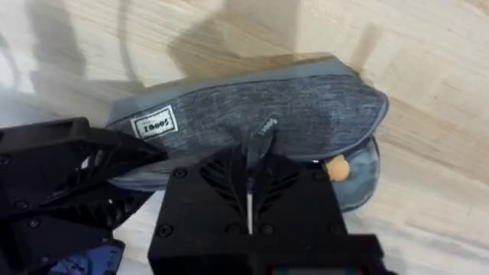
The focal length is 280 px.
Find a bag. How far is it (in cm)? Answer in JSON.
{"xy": [194, 118], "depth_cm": 21.7}
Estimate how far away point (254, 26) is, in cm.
22.8
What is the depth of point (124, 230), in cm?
33.5
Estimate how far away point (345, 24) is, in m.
0.230
